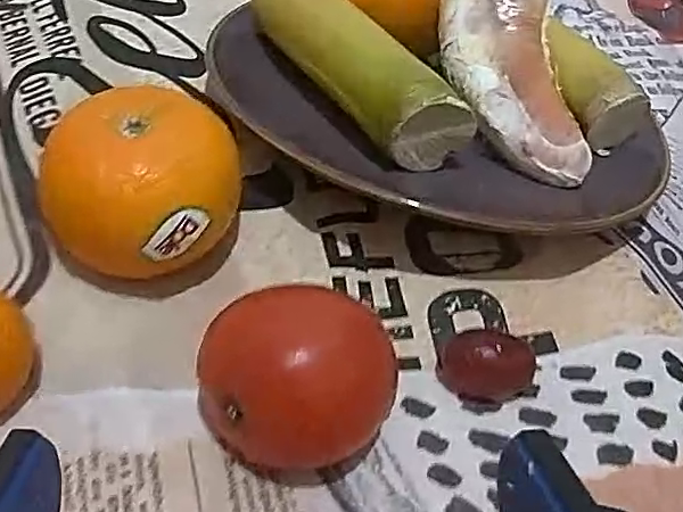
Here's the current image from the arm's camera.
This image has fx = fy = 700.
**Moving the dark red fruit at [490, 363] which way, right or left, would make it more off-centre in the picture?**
Right

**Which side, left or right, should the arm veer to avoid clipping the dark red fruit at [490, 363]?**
Left

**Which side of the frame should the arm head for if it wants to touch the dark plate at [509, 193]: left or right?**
Right

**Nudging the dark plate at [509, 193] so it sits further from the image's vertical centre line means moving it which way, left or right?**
Right

